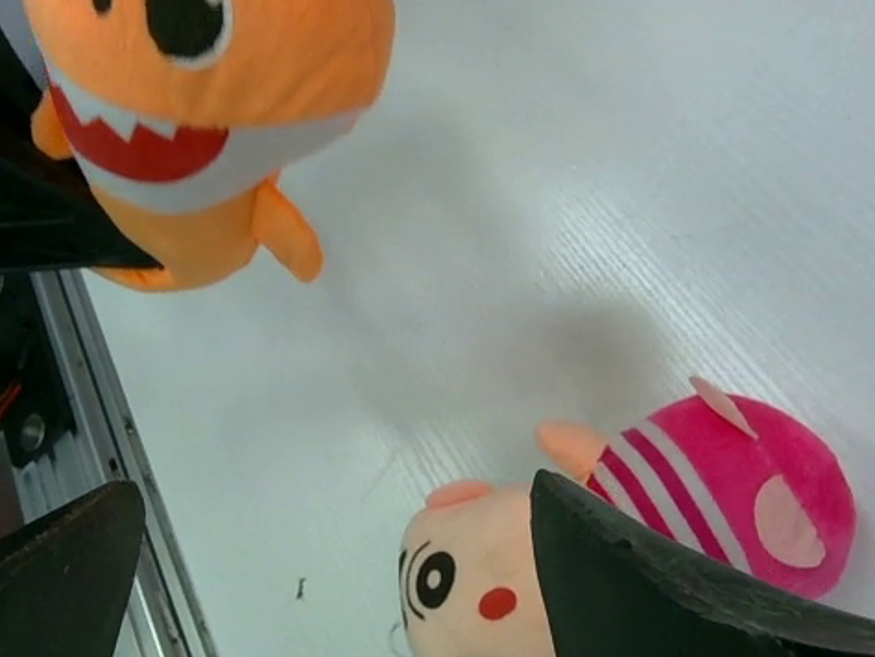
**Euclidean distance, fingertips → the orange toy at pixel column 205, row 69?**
About 0.12m.

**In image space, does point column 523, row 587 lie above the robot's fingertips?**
No.

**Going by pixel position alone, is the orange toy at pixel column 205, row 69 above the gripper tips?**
Yes.

